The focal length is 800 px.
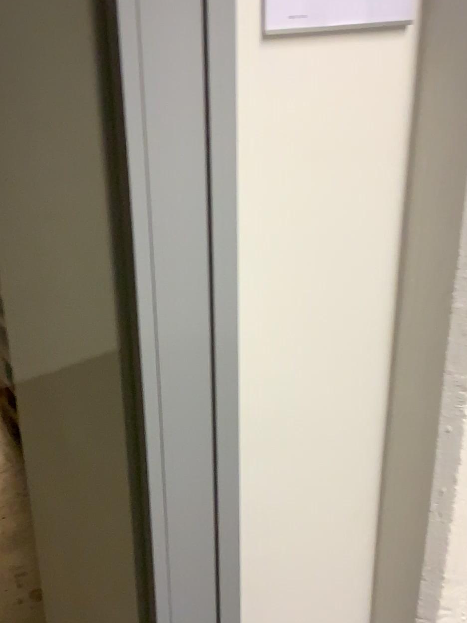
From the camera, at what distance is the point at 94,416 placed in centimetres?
142

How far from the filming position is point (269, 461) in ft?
3.52

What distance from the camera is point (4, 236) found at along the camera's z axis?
1.52m

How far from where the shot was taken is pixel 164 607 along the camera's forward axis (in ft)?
3.44

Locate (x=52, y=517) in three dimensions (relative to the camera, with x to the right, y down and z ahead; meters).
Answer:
(-0.39, 0.45, 1.73)

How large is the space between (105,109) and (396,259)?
45 cm

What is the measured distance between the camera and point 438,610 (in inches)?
49.8

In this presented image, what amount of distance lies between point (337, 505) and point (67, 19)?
2.62 ft

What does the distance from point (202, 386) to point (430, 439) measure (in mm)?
375

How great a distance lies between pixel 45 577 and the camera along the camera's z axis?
1936 millimetres

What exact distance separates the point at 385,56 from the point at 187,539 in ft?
2.13

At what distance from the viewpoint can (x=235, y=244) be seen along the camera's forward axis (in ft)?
2.98

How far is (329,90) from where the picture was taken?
92 centimetres

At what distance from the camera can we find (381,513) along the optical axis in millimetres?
1215

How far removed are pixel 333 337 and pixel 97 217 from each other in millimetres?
391

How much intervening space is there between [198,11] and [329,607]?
0.93 metres

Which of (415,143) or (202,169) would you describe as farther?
(415,143)

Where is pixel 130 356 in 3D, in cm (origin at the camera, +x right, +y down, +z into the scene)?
(-12, 5, 92)

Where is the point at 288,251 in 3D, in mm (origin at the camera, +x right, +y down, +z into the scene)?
(67, -73, 967)
